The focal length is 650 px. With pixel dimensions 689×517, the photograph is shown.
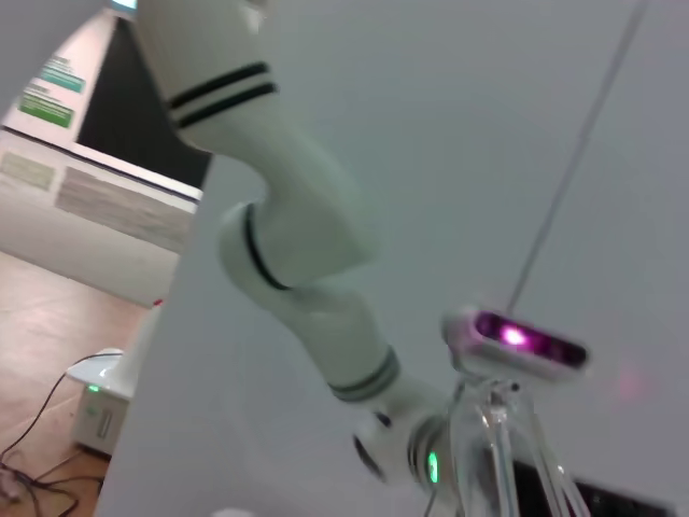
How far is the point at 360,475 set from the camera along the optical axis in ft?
2.505

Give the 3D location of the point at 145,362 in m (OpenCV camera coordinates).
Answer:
(-0.254, 0.125, 0.811)

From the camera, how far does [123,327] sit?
122.78 inches

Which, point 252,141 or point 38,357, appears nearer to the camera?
point 252,141

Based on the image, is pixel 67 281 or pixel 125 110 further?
pixel 125 110

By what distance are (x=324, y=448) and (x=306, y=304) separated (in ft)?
1.172

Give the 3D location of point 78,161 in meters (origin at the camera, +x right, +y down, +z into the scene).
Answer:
(-2.562, -0.941, 6.164)

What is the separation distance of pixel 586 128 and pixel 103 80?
6066 millimetres

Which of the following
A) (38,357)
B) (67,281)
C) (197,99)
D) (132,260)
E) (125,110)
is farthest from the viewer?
(125,110)

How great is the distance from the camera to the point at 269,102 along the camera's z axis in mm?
409

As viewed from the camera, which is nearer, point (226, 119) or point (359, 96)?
point (226, 119)

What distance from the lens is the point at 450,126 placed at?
2.411ft

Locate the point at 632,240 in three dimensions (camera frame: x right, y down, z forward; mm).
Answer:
(301, -22, 705)

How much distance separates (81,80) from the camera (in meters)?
6.133

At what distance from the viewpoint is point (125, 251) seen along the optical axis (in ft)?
14.251

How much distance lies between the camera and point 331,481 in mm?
771

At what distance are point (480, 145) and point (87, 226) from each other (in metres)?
4.337

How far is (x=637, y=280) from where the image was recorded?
705 millimetres

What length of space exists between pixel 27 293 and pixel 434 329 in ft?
9.360

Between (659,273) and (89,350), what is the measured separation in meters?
2.524

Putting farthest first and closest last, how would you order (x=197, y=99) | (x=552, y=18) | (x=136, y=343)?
(x=136, y=343) > (x=552, y=18) > (x=197, y=99)

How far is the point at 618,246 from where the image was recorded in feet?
2.323

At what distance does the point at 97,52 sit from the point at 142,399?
6033mm
